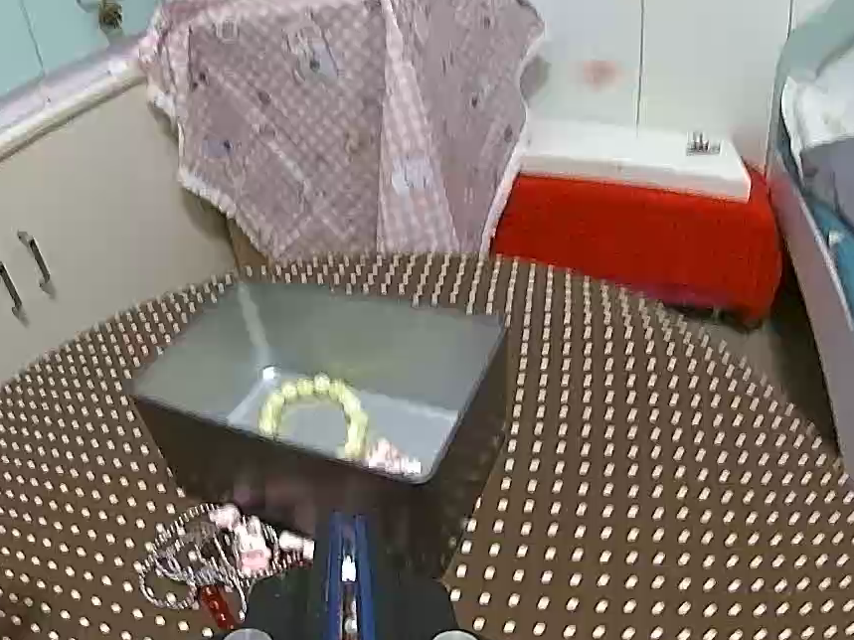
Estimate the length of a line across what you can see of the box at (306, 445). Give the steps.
True span ~ 11.2 cm
Opposite edges: (280, 527), (354, 296)
Span in pixels = sqrt((354 - 280)**2 + (527 - 296)**2) = 243 px
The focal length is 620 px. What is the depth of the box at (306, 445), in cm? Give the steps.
Depth = focal length * true span / span in pixels = 620 * 11.2 / 243 = 28.6 cm
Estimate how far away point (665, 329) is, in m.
0.329
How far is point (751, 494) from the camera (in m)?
0.239
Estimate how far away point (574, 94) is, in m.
1.431
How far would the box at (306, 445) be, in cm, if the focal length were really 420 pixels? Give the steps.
Depth = focal length * true span / span in pixels = 420 * 11.2 / 243 = 19.4 cm
